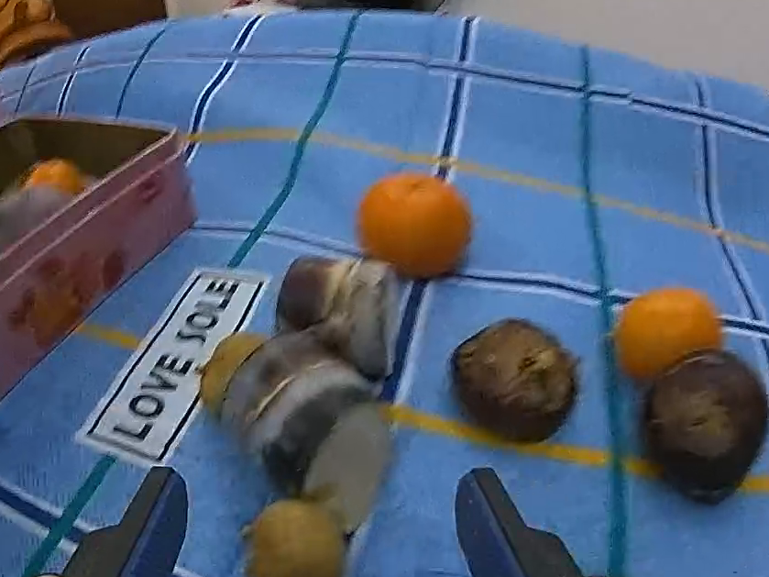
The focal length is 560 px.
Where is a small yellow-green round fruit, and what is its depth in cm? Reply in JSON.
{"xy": [299, 551], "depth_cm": 12.3}
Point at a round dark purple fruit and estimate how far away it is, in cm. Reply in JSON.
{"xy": [706, 415], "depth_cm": 13.3}
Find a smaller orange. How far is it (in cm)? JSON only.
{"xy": [665, 324], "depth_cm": 15.8}
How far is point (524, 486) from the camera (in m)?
0.152
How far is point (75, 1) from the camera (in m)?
3.403
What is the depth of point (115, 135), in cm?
27.4
